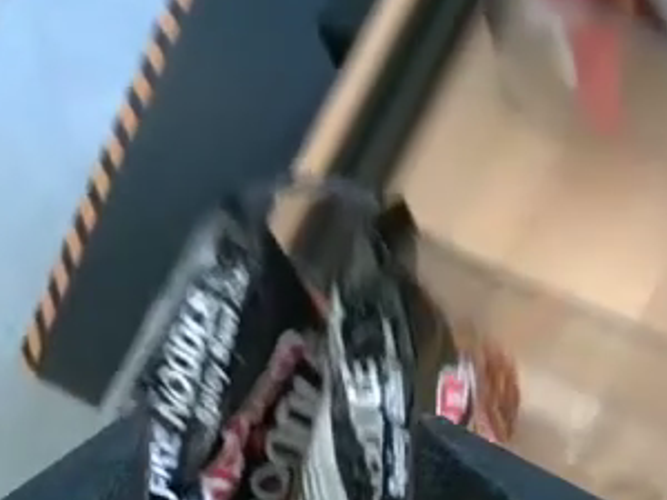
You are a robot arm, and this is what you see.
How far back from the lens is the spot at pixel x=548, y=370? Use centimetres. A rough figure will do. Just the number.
26
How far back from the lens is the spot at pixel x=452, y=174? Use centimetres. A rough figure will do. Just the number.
29
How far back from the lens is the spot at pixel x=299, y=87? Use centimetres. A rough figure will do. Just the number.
92
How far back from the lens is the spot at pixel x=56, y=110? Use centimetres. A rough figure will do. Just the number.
125
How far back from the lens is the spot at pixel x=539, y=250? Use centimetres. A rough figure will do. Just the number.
27
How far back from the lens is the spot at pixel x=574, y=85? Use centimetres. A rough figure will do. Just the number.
28
